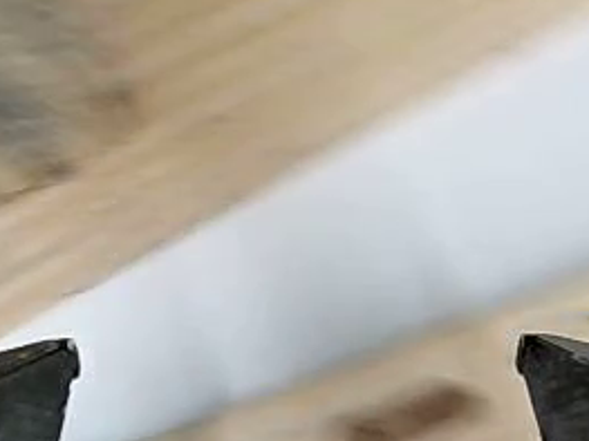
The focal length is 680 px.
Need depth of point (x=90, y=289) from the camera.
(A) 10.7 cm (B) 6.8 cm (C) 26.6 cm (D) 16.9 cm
(D) 16.9 cm

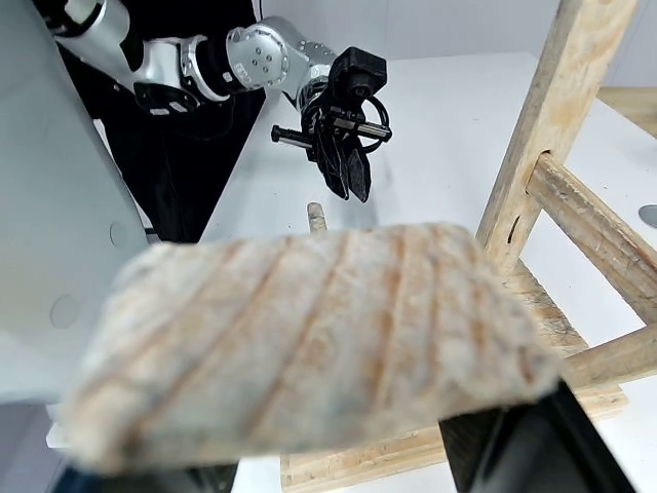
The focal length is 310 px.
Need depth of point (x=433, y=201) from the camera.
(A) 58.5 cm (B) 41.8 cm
(B) 41.8 cm

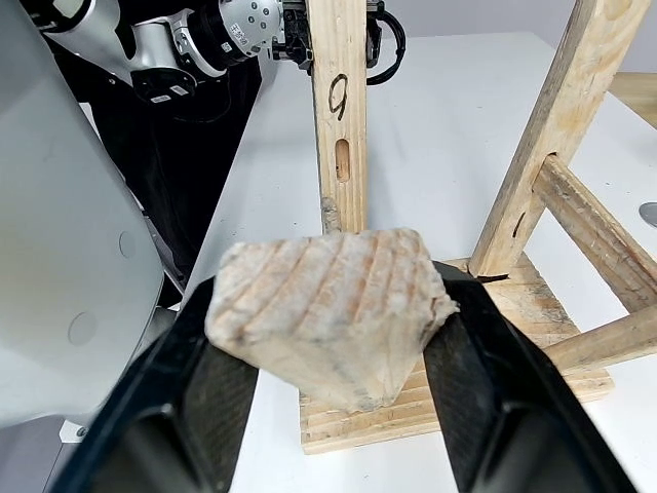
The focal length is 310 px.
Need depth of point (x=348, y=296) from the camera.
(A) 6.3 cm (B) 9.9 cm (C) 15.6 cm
(A) 6.3 cm

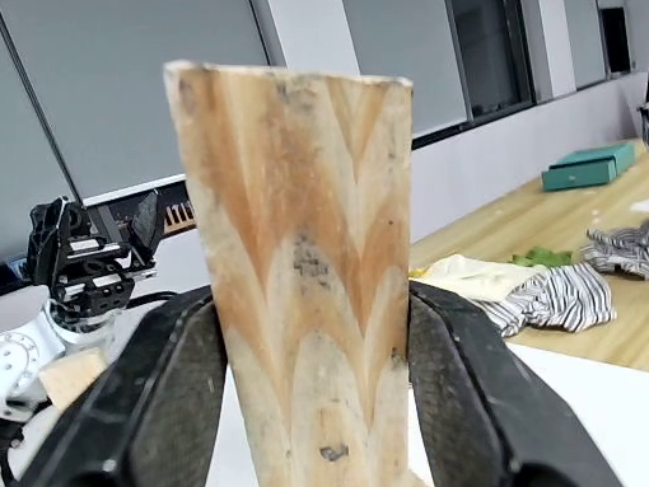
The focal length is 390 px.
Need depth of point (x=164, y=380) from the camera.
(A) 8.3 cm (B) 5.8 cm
(B) 5.8 cm

